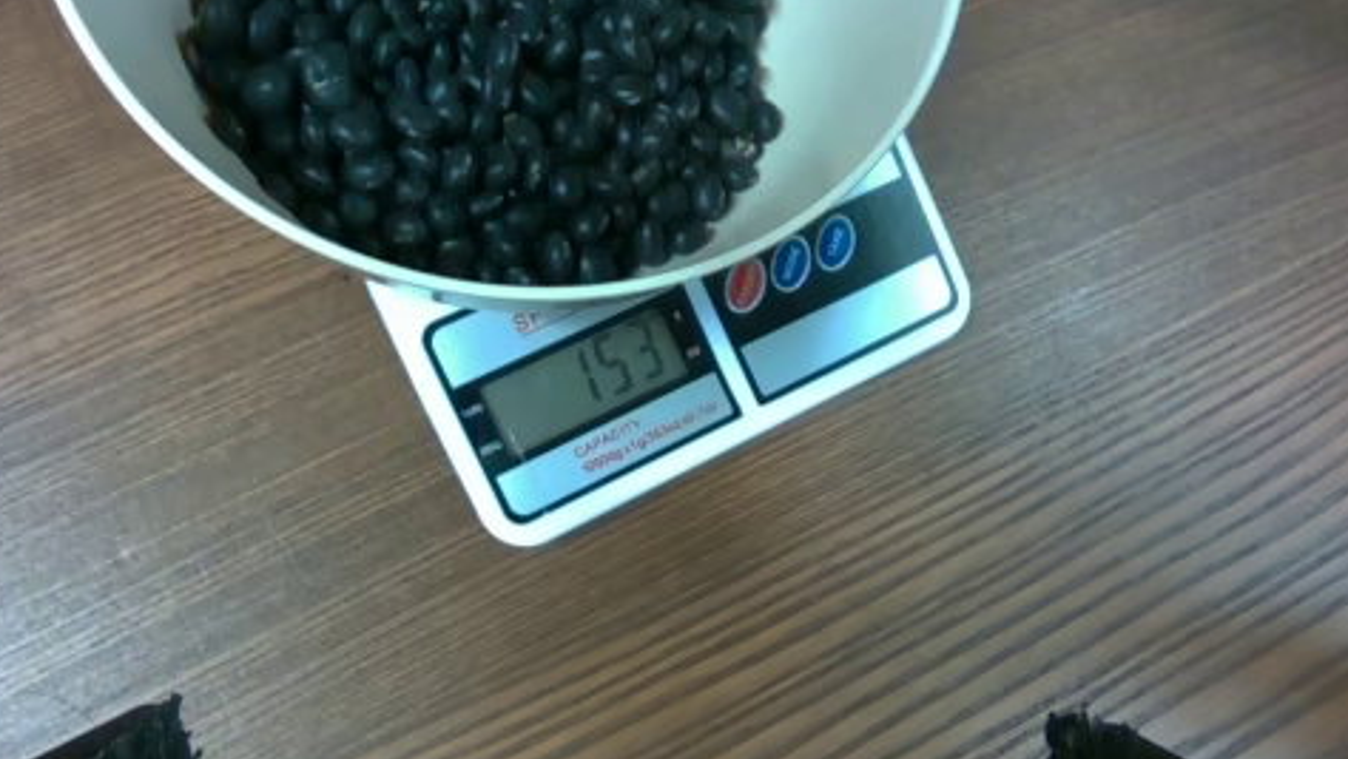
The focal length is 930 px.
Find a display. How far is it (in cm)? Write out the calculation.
Location: (618, 365)
Edge pixels: (496, 425), (672, 337)
Size in pixels = sqrt((672 - 496)^2 + (425 - 337)^2) = 197 px
Physical size ≈ 5.1 cm
Distance = focal length * physical size / size in pixels = 930 * 5.1 / 197 = 24.1 cm
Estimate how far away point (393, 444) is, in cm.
24.8
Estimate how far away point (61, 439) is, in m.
0.233
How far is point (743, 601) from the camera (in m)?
0.260
